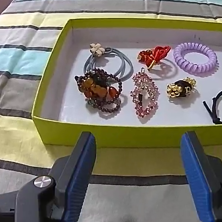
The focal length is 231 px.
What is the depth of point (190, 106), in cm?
21.3
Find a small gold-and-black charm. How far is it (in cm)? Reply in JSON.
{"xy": [181, 89], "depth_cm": 21.0}
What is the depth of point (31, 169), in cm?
15.6
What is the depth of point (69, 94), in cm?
21.5
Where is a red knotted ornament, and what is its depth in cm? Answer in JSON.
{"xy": [154, 55], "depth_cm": 24.1}
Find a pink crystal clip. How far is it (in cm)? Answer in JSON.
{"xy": [144, 97], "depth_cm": 21.6}
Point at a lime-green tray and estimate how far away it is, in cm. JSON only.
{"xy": [162, 136], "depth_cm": 16.6}
